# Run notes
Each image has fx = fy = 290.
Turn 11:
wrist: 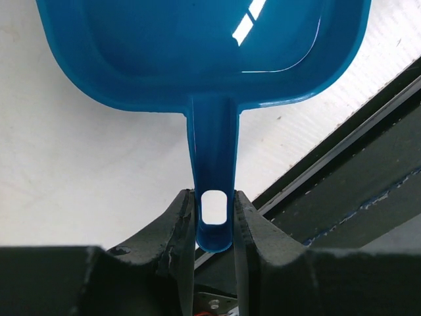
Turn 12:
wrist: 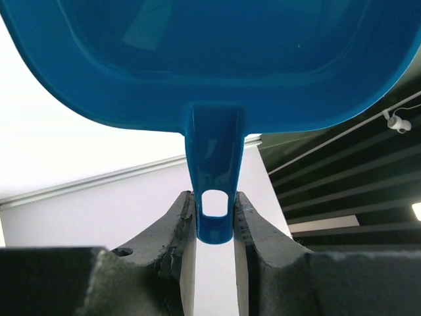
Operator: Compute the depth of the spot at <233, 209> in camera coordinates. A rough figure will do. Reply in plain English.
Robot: Maybe 0.12 meters.
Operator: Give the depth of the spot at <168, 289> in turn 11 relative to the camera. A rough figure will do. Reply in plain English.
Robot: 0.07 meters, roughly.
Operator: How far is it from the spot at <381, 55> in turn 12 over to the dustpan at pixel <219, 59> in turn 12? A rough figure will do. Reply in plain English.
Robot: It's about 0.05 meters.
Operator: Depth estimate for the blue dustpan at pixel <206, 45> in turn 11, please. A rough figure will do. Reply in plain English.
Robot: About 0.12 meters from the camera.
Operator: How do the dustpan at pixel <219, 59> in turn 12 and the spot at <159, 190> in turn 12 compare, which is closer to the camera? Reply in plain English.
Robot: The dustpan at pixel <219, 59> in turn 12 is nearer.
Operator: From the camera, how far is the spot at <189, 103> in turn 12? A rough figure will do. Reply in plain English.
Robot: About 0.10 meters from the camera.
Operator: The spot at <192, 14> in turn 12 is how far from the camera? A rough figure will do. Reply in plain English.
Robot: I'd estimate 0.10 meters.
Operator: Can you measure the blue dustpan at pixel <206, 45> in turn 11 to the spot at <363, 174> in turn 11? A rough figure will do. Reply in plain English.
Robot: 0.18 meters or so.
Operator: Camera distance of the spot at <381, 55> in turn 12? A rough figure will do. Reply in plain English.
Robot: 0.09 meters, roughly.
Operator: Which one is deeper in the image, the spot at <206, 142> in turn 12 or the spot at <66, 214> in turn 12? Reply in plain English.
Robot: The spot at <66, 214> in turn 12 is further.
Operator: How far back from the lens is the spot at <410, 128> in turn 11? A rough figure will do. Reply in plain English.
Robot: I'd estimate 0.20 meters.
